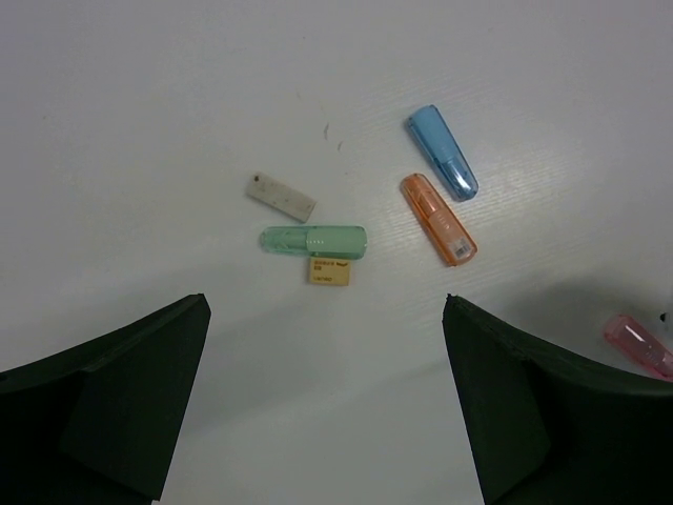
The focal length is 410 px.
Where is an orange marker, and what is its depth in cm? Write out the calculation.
Pixel: (452, 241)
Edges: (407, 178), (466, 261)
Size in pixels = √((466 - 407)² + (261 - 178)²) = 102 px
Physical size ≈ 8.4 cm
Distance from the camera = focal length × physical size / size in pixels = 410 × 8.4 / 102 = 33.8 cm
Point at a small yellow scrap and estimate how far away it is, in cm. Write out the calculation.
Pixel: (326, 270)
Edges: (309, 270), (349, 273)
Size in pixels = √((349 - 309)² + (273 - 270)²) = 40 px
Physical size ≈ 3.2 cm
Distance from the camera = focal length × physical size / size in pixels = 410 × 3.2 / 40 = 32.8 cm
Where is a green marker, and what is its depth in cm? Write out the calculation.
Pixel: (344, 242)
Edges: (261, 243), (366, 243)
Size in pixels = 366 - 261 = 105 px
Physical size ≈ 8.6 cm
Distance from the camera = focal length × physical size / size in pixels = 410 × 8.6 / 105 = 33.6 cm
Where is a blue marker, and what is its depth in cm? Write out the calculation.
Pixel: (426, 123)
Edges: (418, 110), (469, 198)
Size in pixels = √((469 - 418)² + (198 - 110)²) = 102 px
Physical size ≈ 8.3 cm
Distance from the camera = focal length × physical size / size in pixels = 410 × 8.3 / 102 = 33.4 cm
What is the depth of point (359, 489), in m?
0.35
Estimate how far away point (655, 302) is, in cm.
35.8
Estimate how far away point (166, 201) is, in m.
0.34
